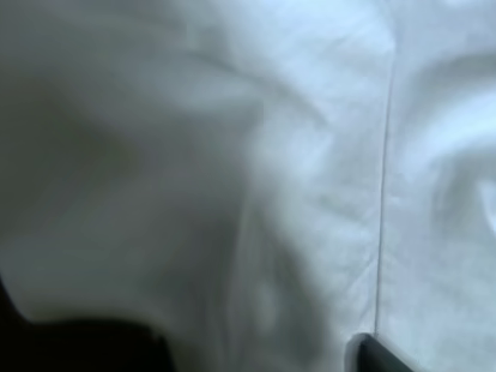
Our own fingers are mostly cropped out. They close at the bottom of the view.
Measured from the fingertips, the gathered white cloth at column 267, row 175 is 5 cm away.
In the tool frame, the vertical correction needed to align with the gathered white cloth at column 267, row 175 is 3 cm up.
